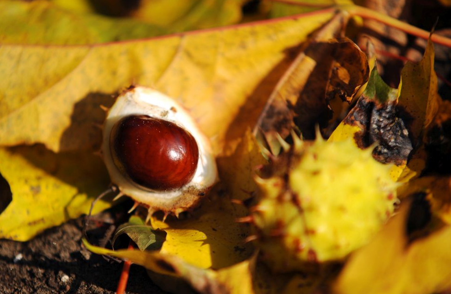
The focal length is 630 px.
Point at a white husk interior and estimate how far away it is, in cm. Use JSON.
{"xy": [165, 112], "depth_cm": 24.3}
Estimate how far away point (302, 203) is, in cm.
18.6
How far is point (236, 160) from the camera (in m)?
0.239
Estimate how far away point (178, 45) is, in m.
0.259
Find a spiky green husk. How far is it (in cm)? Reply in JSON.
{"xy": [320, 204], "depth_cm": 18.4}
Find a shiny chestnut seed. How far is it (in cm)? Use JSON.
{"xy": [156, 152], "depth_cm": 22.3}
